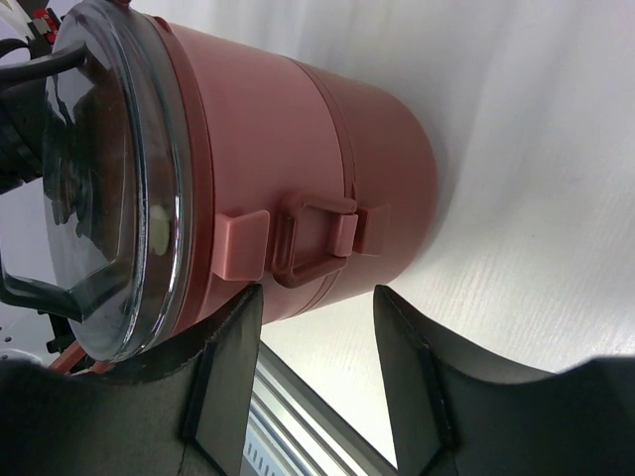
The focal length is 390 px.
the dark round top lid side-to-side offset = Left 6.7 cm
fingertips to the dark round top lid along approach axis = 2.6 cm
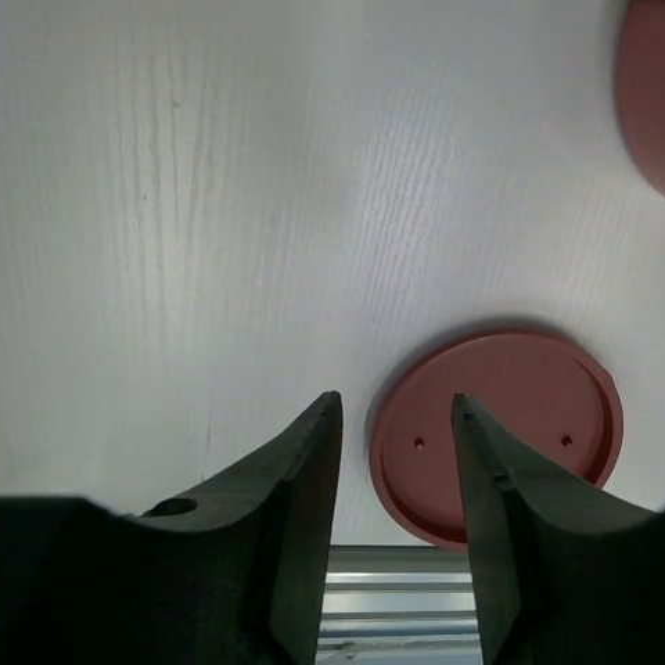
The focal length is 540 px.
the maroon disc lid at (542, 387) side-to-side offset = Right 7.5 cm
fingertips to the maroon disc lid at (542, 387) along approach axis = 9.0 cm
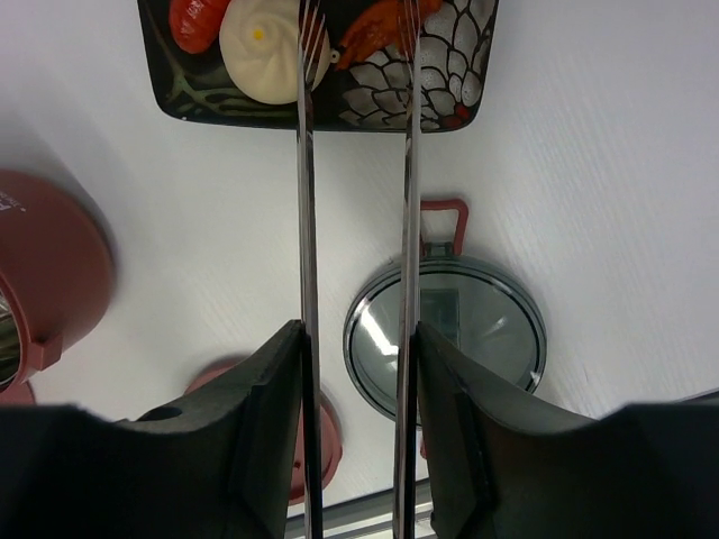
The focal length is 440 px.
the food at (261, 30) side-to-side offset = Left 4.8 cm
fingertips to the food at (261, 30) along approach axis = 14.9 cm
